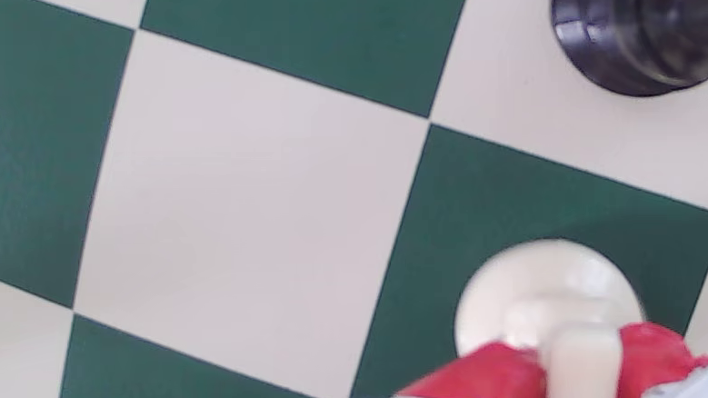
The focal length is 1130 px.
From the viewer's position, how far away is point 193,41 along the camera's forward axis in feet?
0.422

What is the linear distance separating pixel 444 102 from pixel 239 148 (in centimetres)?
2.5

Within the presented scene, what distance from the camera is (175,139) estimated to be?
13.1 cm

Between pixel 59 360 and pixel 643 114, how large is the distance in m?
0.079

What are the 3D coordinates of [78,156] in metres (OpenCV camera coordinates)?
(-0.034, -0.005, 0.133)

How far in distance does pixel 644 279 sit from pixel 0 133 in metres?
0.081

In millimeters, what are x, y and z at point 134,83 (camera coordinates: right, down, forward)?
(-26, -13, 130)

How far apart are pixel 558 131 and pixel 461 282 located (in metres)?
0.021

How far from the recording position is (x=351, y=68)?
12.7cm

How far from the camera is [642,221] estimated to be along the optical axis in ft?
0.416

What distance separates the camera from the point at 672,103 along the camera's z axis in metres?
0.124

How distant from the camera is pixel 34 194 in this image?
135mm

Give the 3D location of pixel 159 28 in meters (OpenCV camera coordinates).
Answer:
(-0.023, -0.020, 0.129)

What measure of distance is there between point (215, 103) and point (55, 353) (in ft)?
0.131

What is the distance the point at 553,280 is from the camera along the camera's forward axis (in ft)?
0.407

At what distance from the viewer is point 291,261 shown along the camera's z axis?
0.434 feet

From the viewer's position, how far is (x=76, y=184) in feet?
0.439
